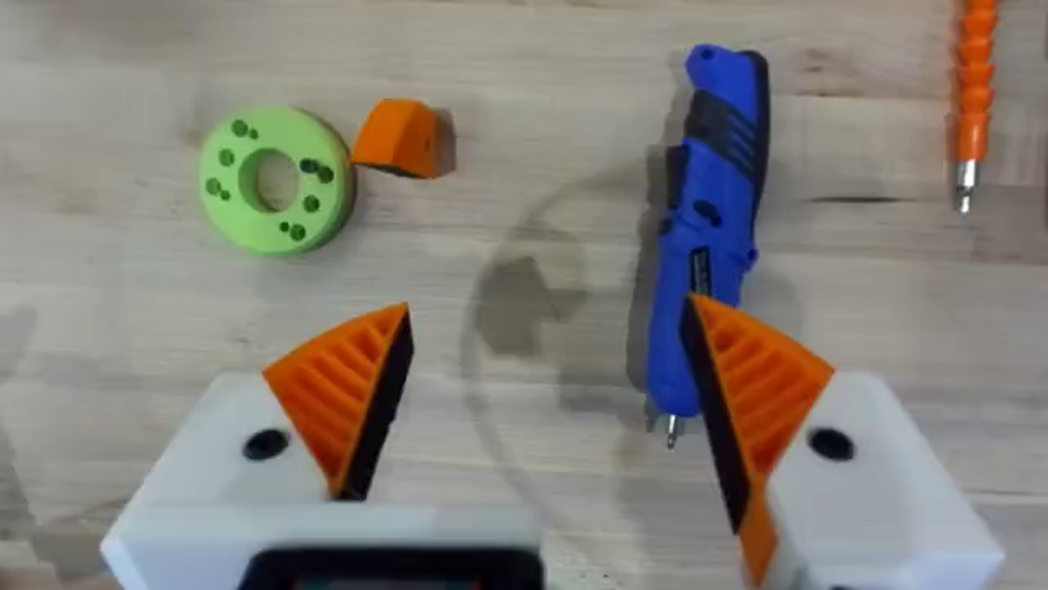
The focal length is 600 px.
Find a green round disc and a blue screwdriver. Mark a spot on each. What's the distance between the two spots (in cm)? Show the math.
Green round disc: at (267, 130), depth ~ 34.9 cm
Blue screwdriver: at (718, 161), depth ~ 31.7 cm
Difference across the image ~ 25.4 cm
Depth difference = 34.9 - 31.7 = 3.2 cm
Straight-line distance = sqrt(difference across the image**2 + depth difference**2) = sqrt(25.4**2 + 3.2**2) = 25.6 cm
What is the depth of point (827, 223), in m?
0.352
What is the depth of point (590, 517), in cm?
38.1
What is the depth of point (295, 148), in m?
0.348
